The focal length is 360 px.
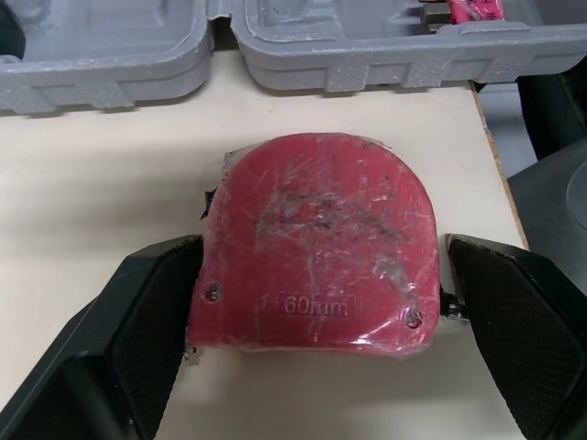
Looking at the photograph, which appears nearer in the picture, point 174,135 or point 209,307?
point 209,307

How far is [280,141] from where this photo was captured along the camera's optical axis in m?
0.09

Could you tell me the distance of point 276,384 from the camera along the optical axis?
87 mm

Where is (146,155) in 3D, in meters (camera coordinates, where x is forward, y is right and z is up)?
(0.113, -0.046, 0.020)

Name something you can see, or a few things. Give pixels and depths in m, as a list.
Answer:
- red tape measure [315, 247]: 0.082 m

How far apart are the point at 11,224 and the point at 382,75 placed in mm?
122

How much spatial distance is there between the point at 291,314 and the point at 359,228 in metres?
0.03

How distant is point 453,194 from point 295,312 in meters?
0.06

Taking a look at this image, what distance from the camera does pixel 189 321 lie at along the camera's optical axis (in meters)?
0.08

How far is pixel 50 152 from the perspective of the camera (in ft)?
0.38

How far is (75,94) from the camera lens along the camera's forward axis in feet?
0.36

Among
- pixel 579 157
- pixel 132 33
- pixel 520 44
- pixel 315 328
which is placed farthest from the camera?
pixel 579 157

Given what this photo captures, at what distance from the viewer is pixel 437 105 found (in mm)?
118

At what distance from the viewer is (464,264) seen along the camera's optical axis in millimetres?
92

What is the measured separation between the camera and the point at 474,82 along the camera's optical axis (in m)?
0.13

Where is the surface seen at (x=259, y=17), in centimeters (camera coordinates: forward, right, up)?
(10.9, -1.0, 6.1)

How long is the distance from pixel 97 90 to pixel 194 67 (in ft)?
0.10

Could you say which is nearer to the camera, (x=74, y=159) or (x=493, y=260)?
(x=493, y=260)
